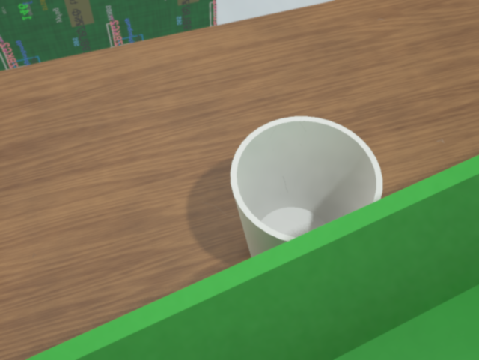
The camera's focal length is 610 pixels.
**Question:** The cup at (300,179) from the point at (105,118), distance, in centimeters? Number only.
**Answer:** 14.9

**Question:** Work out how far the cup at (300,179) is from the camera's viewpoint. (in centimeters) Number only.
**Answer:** 36.7

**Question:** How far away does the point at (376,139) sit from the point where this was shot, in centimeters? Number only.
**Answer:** 42.2

